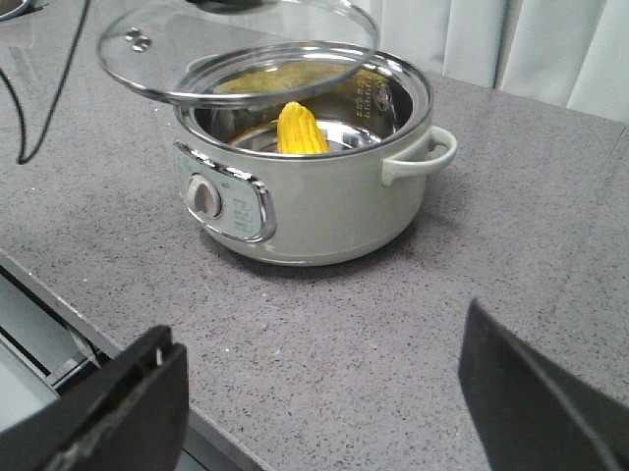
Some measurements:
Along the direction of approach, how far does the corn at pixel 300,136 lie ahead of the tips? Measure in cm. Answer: Roughly 36.9 cm.
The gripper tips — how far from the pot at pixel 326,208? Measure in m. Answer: Something like 0.280 m.
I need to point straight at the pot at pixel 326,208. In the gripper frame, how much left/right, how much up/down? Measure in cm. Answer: Move 0.7 cm right and 5.5 cm down.
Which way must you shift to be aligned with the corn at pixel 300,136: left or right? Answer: Left, no doubt.
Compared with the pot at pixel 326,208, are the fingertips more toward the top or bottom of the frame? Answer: The fingertips are nearer the bottom of the frame than the pot at pixel 326,208.
